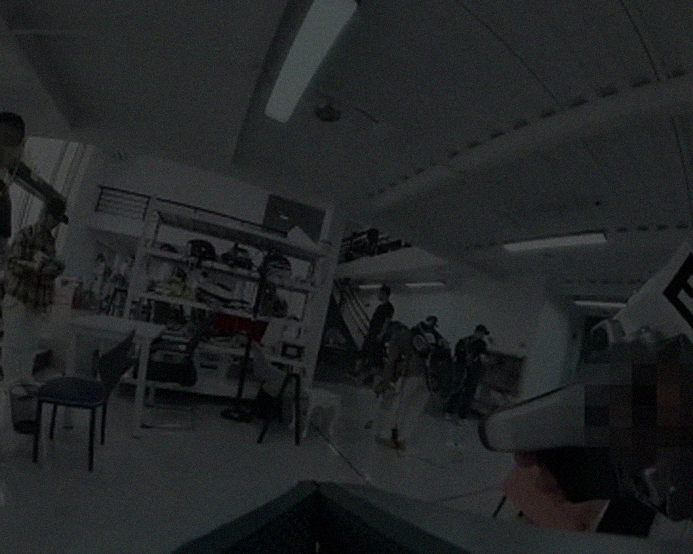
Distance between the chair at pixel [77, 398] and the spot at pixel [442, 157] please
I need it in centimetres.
About 347 cm
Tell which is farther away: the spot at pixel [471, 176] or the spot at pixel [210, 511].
The spot at pixel [471, 176]
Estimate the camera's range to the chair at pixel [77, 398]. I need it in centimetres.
About 102 cm
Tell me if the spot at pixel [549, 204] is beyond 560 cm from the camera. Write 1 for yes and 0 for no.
0
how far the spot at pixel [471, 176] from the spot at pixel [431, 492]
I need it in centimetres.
About 302 cm
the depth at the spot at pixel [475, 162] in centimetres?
About 257 cm
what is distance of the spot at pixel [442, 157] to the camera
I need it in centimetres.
About 286 cm
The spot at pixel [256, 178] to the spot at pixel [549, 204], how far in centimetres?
About 344 cm
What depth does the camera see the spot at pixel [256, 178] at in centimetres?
About 354 cm
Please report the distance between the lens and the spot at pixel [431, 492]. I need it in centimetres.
About 178 cm
